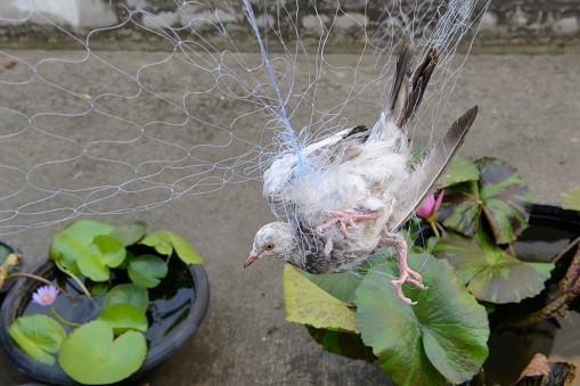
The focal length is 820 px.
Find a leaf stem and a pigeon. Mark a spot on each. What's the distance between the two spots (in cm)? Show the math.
Leaf stem: pixel (37, 278), depth ≈ 135.4 cm
Pigeon: pixel (358, 186), depth ≈ 87.0 cm
Gap in the image plane ≈ 51.1 cm
Depth gap = 135.4 - 87.0 = 48.4 cm
Straight-line distance = sqrt(gap in the image plane^2 + depth gap^2) = sqrt(51.1^2 + 48.4^2) = 70.4 cm
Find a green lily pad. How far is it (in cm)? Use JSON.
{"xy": [492, 269], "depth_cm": 124.9}
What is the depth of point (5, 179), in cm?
181.5
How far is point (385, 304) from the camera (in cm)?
112.4
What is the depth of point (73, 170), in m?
1.833
